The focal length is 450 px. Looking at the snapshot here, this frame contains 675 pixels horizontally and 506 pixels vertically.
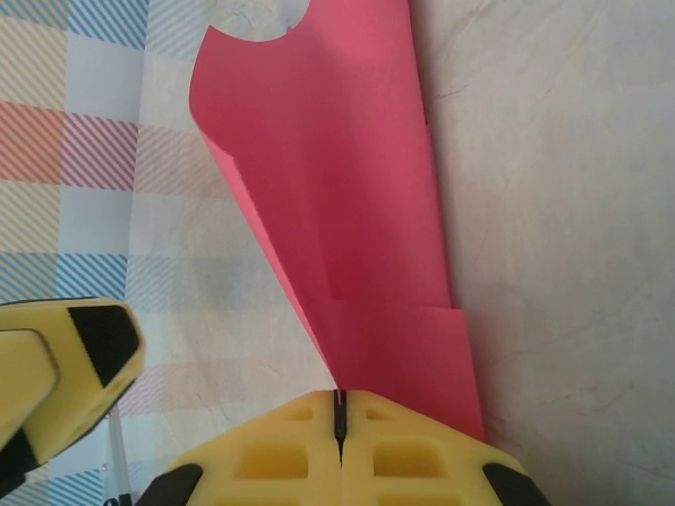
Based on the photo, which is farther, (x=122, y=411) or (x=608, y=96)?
(x=122, y=411)

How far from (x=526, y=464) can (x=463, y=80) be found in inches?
2.84

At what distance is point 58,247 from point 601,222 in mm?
626

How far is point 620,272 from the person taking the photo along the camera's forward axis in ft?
0.208

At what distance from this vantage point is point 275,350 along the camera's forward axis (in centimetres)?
16.3

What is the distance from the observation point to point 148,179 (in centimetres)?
41.8

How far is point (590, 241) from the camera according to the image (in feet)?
0.220

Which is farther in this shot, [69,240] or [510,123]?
[69,240]

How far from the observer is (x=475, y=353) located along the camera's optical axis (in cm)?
8.5

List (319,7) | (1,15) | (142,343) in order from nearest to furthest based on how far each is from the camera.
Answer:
(319,7) → (142,343) → (1,15)

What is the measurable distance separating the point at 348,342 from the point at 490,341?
31 mm

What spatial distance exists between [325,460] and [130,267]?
505mm

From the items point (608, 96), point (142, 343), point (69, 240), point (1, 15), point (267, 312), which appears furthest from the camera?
point (69, 240)

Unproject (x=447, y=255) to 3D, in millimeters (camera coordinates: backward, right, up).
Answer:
(-92, 23, 0)

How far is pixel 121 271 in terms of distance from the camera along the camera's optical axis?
0.600m

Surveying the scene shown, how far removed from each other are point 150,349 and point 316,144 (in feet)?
1.082

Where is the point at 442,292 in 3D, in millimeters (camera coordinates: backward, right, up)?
(-90, 21, -8)

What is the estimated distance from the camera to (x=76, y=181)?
54.1 centimetres

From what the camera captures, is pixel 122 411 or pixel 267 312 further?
pixel 122 411

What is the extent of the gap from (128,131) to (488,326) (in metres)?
0.578

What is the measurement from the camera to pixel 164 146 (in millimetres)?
357

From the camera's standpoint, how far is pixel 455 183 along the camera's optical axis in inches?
3.56

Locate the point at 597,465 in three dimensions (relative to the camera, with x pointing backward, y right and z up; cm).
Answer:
(-6.5, 3.8, -3.1)
